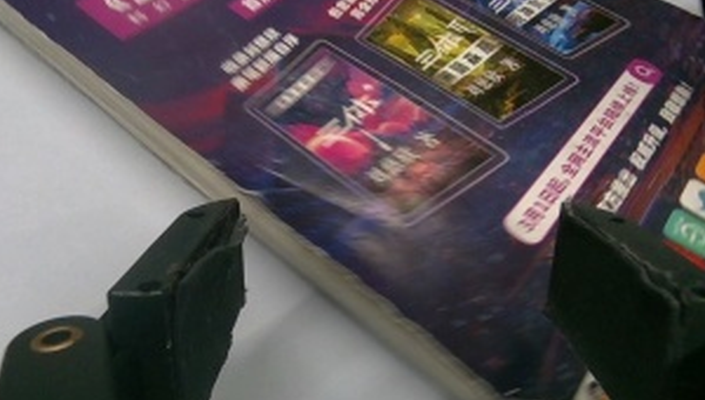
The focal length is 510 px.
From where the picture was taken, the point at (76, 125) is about 14.1 centimeters away.
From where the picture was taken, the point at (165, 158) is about 13.8 centimeters away.
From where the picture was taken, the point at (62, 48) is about 14.4 centimeters away.
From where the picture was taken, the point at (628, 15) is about 18.9 centimeters away.
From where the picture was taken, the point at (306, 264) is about 12.2 centimeters away.
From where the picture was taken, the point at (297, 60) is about 15.5 centimeters away.
